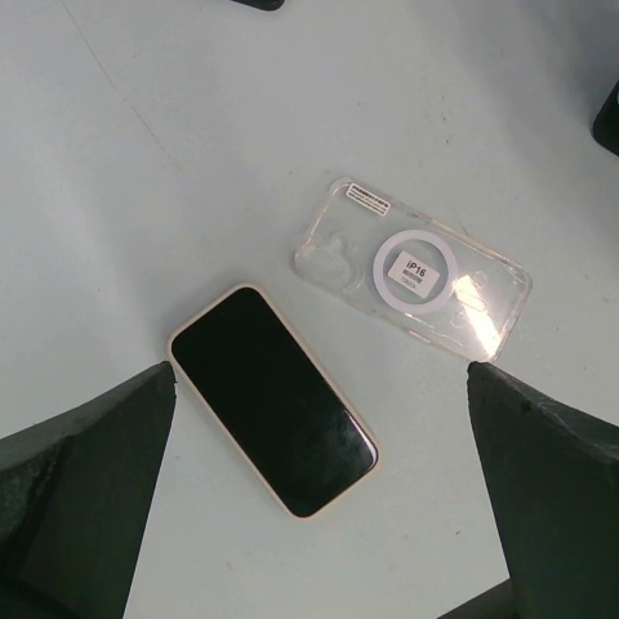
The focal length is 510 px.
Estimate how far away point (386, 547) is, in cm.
33.5
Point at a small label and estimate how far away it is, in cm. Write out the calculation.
Location: (417, 276)
Endpoints: (394, 262), (432, 286)
Size in pixels = sqrt((432 - 394)^2 + (286 - 262)^2) = 45 px
Actual size ≈ 3.0 cm
Depth = focal length * actual size / size in pixels = 510 * 3.0 / 45 = 34.0 cm
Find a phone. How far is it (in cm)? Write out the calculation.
Location: (239, 355)
Endpoints: (205, 311), (344, 490)
Size in pixels = sqrt((344 - 205)^2 + (490 - 311)^2) = 227 px
Actual size ≈ 14.6 cm
Depth = focal length * actual size / size in pixels = 510 * 14.6 / 227 = 32.8 cm
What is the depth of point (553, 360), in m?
0.344
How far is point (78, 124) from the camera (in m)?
0.340
